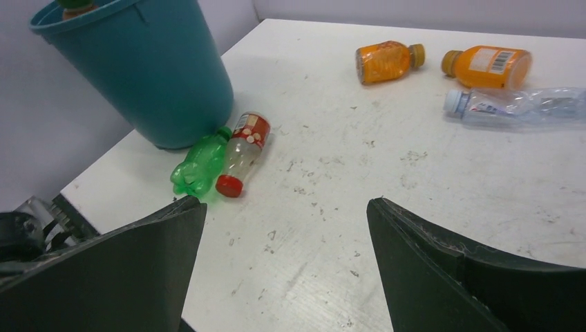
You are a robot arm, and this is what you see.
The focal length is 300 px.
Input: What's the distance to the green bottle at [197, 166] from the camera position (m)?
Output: 0.460 m
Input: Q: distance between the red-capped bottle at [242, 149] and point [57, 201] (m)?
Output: 0.415 m
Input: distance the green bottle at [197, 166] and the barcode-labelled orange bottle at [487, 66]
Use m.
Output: 0.458 m
